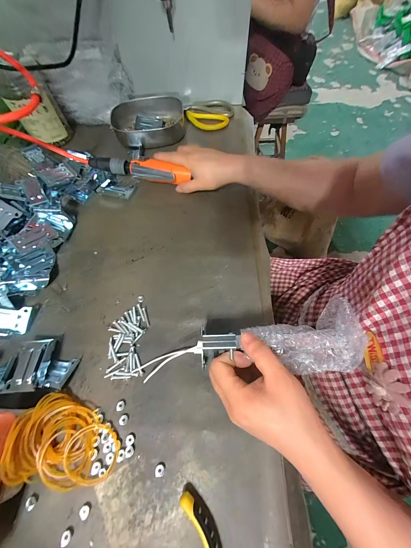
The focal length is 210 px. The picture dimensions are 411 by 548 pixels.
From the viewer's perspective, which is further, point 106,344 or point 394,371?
point 106,344

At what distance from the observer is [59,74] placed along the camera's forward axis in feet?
1.39

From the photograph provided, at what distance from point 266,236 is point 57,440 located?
1130mm

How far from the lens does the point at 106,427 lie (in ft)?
0.80

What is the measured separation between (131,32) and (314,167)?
0.51m

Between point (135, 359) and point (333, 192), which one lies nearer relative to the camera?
point (135, 359)

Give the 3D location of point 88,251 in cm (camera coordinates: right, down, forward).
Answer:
(-19.5, -3.7, 35.5)

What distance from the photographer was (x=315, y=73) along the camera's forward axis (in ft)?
6.07

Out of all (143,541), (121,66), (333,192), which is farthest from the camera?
(121,66)

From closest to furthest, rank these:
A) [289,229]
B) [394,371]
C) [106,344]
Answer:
[394,371] → [106,344] → [289,229]

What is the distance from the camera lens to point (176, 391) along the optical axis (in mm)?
261

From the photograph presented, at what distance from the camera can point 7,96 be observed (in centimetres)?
39.9

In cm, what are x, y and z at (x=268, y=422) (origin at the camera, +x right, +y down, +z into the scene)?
(5.3, 12.7, 18.4)

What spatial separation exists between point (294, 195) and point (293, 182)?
2.2 cm

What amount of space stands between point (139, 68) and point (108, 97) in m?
0.16

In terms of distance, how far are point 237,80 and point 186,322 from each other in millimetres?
771

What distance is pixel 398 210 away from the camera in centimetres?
31.0

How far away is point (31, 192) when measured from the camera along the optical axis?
383 mm

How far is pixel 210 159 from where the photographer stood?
0.34 metres

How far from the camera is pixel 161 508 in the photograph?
215 mm

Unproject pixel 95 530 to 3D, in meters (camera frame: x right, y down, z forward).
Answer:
(-0.109, 0.253, 0.214)

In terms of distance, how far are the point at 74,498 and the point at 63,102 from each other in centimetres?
67.8

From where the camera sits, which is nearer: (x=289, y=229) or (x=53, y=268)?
(x=53, y=268)
